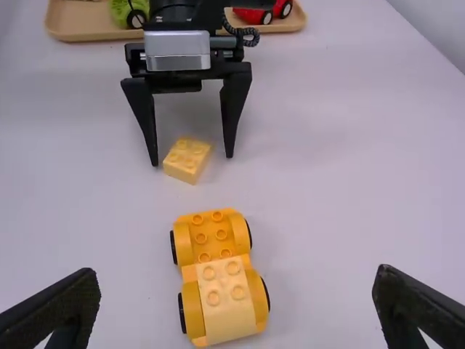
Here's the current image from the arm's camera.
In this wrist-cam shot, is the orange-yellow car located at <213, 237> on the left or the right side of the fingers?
Left
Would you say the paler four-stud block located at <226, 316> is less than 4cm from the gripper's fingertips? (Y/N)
N
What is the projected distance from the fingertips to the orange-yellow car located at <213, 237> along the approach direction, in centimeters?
Approx. 10.8cm
